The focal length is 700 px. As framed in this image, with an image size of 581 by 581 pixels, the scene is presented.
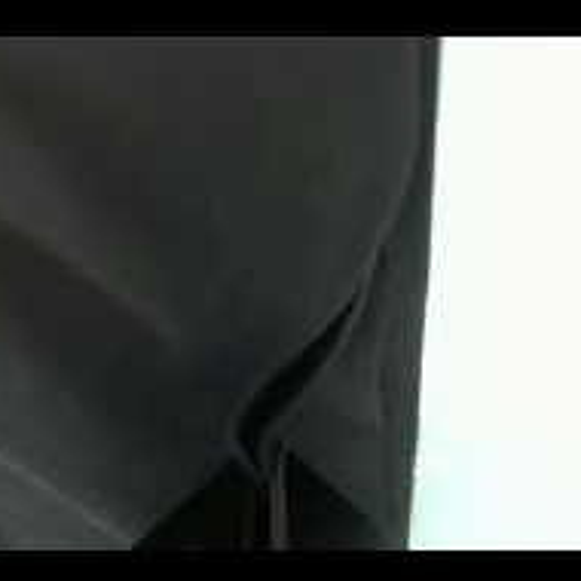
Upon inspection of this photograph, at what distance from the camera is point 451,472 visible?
234 mm

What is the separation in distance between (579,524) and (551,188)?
4.37 inches

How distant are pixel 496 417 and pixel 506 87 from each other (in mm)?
100

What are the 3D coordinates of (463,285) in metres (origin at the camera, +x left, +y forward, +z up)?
(-0.049, 0.200, 0.001)

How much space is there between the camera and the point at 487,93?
17.3 centimetres

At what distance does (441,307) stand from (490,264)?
0.02 meters

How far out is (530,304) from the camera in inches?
7.72

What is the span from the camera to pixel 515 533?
235 millimetres

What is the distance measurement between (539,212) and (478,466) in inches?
3.51

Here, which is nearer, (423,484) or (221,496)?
(221,496)

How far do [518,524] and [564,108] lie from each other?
0.447ft

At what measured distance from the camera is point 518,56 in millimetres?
167

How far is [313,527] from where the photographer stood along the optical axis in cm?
13.9

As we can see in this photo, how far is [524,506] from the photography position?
228 mm

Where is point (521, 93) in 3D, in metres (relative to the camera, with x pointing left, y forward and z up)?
(-0.054, 0.170, 0.046)

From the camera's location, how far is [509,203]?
0.19 m

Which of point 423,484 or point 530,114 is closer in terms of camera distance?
point 530,114

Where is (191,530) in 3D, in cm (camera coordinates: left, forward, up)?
(2.0, 13.5, -4.7)

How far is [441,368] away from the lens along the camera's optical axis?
216 millimetres

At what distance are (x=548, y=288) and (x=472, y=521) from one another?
0.308 ft
